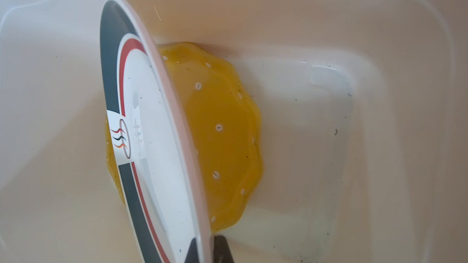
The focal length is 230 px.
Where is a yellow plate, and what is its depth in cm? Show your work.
Position in the image: (224, 136)
Edge pixels: (200, 49), (245, 204)
Apparent span = √((245 − 200)² + (204 − 49)²) = 161 px
Physical span ≈ 14.5 cm
Depth = focal length × physical span / apparent span = 230 × 14.5 / 161 = 20.7 cm
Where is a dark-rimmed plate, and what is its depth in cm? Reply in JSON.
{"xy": [149, 121], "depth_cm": 15.1}
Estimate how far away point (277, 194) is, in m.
0.231
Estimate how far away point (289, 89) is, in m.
0.223
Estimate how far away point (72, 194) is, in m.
0.272
